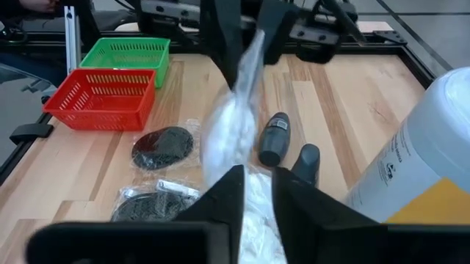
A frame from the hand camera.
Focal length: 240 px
Prompt: For alignment with the black round packet @ (164,147), what lateral step should the arm take?
Response: left by 125 millimeters

Prompt: Along the line the hand is pointing, how far ahead of the fingertips does the black round packet @ (164,147) lie?
Response: approx. 253 millimeters

